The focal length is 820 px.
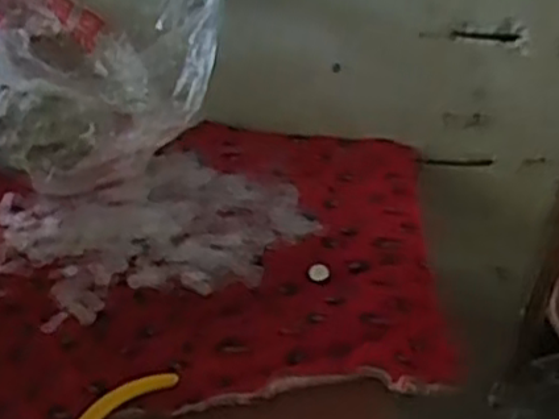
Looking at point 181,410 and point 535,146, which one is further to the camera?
point 535,146

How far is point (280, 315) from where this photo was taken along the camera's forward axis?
45.9cm

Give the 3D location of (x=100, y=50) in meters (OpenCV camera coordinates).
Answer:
(-0.127, -0.113, 0.571)

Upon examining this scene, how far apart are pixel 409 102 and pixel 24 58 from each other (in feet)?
0.870

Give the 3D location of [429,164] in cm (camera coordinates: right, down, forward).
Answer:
(10.8, -3.4, 61.2)

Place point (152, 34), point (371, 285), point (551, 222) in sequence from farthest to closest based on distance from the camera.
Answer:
point (551, 222) > point (152, 34) > point (371, 285)

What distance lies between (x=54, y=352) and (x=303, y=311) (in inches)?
5.42

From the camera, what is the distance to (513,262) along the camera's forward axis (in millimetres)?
635

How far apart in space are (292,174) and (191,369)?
184mm

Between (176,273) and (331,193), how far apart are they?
0.129m

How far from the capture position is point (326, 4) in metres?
0.537

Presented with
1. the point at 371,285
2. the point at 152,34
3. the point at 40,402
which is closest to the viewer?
the point at 40,402

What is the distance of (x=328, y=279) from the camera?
1.589 feet

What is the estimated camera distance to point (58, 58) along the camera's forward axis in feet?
1.906

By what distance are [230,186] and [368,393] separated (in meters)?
0.178

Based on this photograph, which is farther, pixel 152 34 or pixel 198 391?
pixel 152 34

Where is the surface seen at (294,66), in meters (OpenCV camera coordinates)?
(0.010, -0.100, 0.570)

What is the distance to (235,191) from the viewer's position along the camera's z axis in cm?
54.6

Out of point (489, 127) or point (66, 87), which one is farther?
point (489, 127)

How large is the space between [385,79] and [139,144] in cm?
17.6

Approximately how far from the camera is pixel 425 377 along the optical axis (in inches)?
17.57

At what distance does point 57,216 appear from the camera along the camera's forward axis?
0.514 meters

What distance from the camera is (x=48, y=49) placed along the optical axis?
0.580 meters
